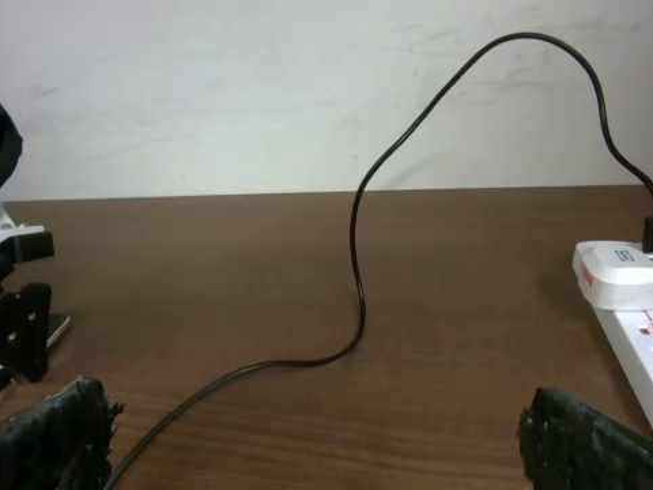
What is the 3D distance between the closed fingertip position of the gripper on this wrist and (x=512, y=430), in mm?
228

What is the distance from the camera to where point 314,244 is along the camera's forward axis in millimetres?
505

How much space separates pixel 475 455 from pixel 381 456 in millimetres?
56

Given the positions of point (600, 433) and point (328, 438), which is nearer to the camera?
point (600, 433)

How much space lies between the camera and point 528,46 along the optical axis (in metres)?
0.502

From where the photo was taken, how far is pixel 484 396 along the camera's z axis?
0.298 metres

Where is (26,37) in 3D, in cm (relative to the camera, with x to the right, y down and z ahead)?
(-41.6, -28.8, 60.0)

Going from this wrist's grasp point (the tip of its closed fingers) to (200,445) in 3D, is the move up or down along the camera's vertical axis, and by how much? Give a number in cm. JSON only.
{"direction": "down", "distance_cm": 9.7}

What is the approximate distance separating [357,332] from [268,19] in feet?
1.311

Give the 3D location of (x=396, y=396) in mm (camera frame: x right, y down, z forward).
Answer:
(49, 105, 306)

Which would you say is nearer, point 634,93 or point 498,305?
point 498,305

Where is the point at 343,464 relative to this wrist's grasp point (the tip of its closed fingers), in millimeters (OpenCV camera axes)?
(12, 98, 171)

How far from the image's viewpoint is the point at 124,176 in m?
0.682

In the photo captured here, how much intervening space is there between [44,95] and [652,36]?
784 mm

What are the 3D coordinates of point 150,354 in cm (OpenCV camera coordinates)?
(-14.9, 9.2, 37.0)

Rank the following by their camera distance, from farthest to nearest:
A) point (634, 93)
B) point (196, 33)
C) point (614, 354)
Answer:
point (196, 33), point (634, 93), point (614, 354)

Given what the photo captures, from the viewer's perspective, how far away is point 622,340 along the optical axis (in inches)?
11.79

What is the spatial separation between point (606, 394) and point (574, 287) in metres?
0.121

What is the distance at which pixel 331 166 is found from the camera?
61.5 cm

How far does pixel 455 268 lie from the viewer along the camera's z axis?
17.04 inches

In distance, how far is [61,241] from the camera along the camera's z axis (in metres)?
0.585

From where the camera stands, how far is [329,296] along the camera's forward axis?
41.6cm

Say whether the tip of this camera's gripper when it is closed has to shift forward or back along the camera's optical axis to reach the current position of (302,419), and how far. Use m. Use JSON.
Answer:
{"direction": "forward", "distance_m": 0.203}

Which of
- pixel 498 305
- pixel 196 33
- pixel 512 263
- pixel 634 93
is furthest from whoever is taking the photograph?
pixel 196 33

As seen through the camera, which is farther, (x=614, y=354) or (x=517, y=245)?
(x=517, y=245)

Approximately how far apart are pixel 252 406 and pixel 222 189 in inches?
16.43

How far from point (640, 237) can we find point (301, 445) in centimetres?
39.7
